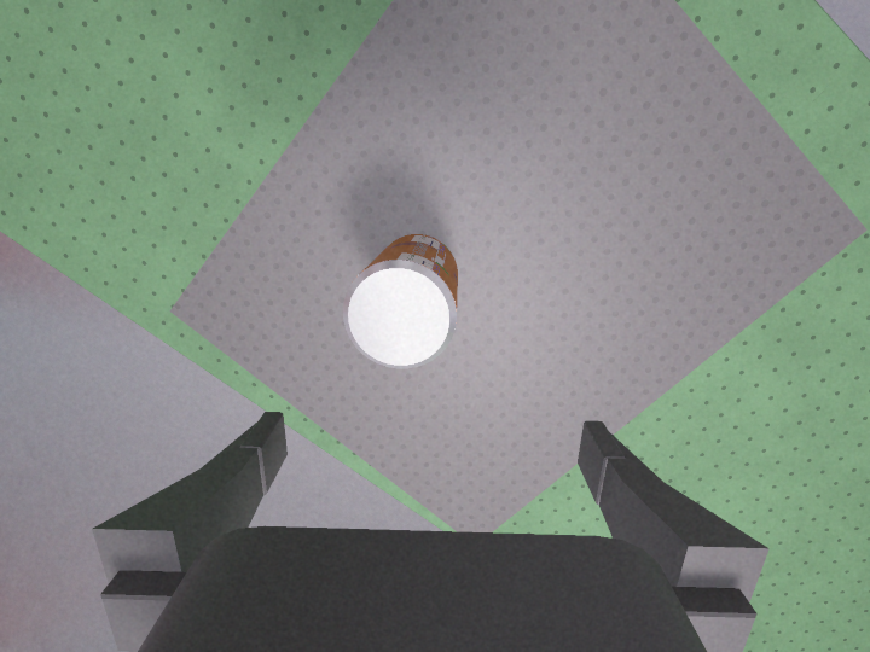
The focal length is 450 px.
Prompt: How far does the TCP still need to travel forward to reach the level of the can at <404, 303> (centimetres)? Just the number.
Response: 11.8

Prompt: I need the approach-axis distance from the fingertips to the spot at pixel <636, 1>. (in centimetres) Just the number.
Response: 23.8

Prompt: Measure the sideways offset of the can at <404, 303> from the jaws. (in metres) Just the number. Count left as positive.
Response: +0.018

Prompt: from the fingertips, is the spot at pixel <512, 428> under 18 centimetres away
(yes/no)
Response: no

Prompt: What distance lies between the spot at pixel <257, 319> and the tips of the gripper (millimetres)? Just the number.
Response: 295

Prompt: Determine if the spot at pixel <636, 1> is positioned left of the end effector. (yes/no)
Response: no

